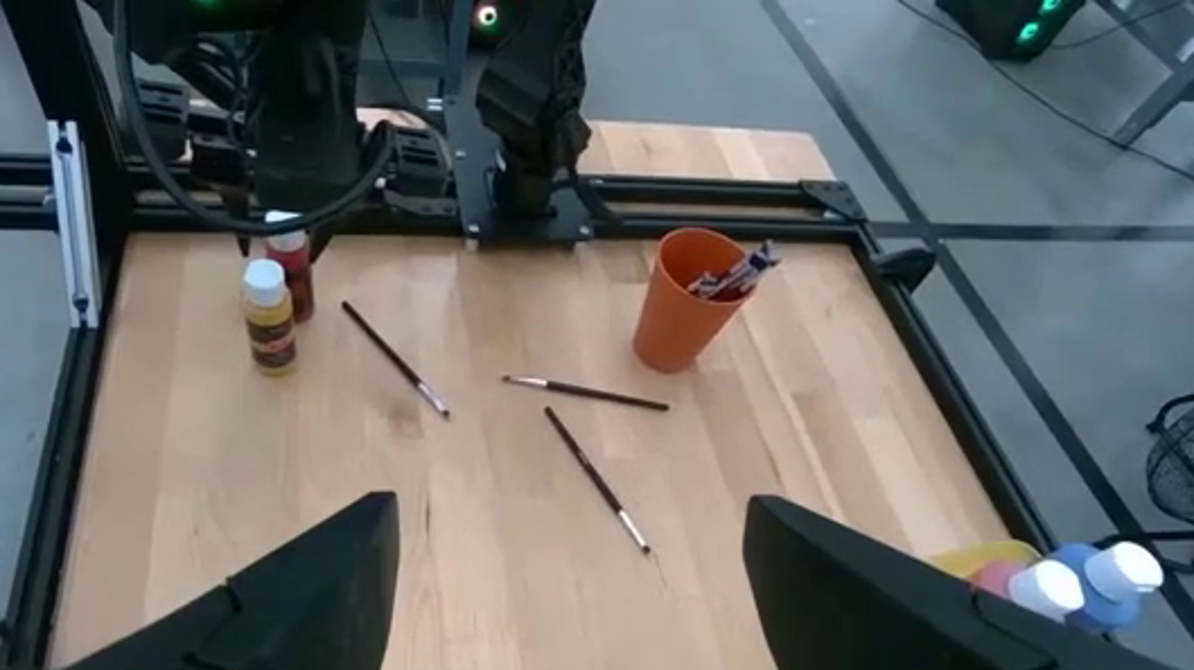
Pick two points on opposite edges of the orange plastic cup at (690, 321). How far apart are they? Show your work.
Real size ≈ 12.0 cm
Edges: (677, 371), (715, 232)
Apparent size = √((715 − 677)² + (371 − 232)²) = 144 px
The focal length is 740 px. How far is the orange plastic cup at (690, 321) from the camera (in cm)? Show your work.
Depth = focal length × real size / apparent size = 740 × 12.0 / 144 = 61.7 cm
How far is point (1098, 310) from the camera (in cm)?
219.1
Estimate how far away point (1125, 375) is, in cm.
203.6
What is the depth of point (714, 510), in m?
0.57
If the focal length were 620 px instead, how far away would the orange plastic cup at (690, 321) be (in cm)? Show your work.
Depth = focal length × real size / apparent size = 620 × 12.0 / 144 = 51.7 cm
